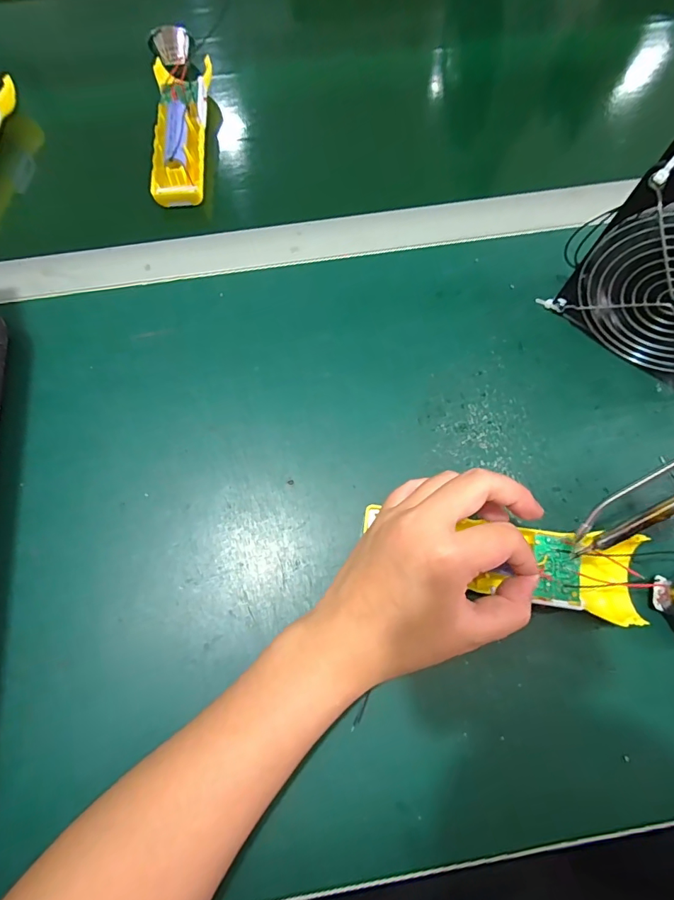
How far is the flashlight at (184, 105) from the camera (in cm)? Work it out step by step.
Edges: (181, 26), (181, 207)
Physical span ≈ 16.5 cm
Apparent span = 207 − 26 = 181 px
Focal length ≈ 430 px
Distance = focal length × physical span / apparent span = 430 × 16.5 / 181 = 39.2 cm
